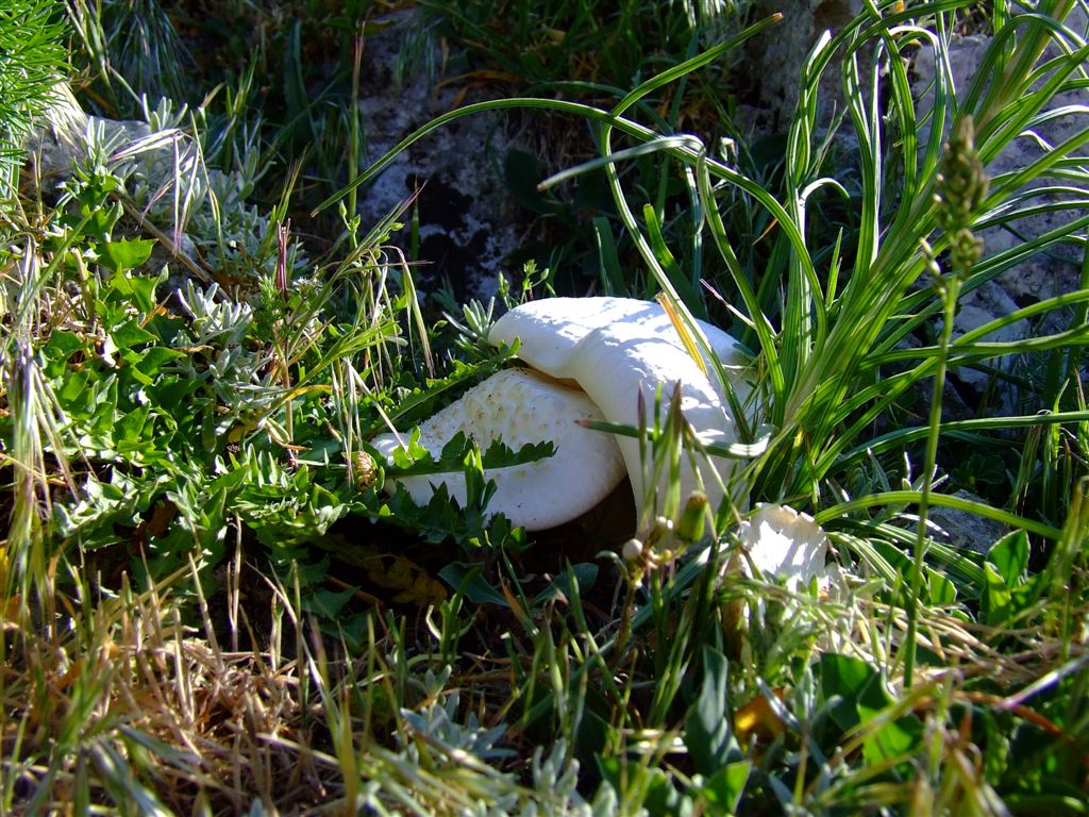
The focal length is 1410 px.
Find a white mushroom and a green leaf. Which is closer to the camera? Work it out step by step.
White mushroom: pixel (630, 369), depth ≈ 52.4 cm
Green leaf: pixel (711, 719), depth ≈ 43.0 cm
Compare the depths: 43.0 < 52.4
Answer: green leaf
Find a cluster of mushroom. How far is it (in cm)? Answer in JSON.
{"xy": [588, 389], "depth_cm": 54.0}
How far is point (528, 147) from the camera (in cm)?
78.5
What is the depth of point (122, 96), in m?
0.757
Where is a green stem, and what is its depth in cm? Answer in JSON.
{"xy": [931, 469], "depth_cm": 43.1}
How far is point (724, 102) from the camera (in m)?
0.782
